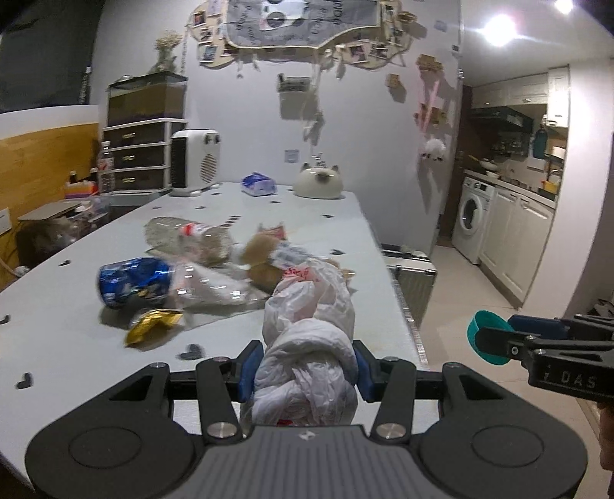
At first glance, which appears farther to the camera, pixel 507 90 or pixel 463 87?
pixel 463 87

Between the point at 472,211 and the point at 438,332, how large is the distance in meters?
1.685

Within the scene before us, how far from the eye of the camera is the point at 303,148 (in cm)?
107.1

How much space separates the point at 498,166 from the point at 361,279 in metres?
3.187

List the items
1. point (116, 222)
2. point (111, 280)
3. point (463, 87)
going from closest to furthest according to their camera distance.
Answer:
1. point (111, 280)
2. point (116, 222)
3. point (463, 87)

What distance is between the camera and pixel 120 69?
0.867 metres

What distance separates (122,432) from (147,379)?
0.036 meters

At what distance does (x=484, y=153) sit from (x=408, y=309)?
110.95 inches

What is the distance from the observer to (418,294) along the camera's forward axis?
1.074m

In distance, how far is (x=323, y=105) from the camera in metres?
0.978

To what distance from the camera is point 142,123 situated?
83.2 cm

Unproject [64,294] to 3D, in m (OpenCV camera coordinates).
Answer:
(-0.381, 0.022, 0.332)

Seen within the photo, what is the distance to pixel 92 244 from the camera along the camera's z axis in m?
0.507

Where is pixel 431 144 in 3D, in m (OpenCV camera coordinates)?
(0.495, -0.540, 0.966)

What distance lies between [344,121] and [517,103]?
2.074m

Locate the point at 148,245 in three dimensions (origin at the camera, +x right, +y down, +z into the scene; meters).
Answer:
(-0.320, -0.071, 0.519)

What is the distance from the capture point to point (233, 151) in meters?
1.089

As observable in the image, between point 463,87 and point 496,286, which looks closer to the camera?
point 496,286

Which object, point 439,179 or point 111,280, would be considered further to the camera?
point 439,179

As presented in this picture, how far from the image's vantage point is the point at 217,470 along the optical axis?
1.84 inches

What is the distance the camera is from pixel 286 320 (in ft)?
0.465

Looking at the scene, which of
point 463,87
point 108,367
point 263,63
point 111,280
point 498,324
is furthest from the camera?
point 463,87

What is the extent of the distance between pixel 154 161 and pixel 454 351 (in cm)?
170.5
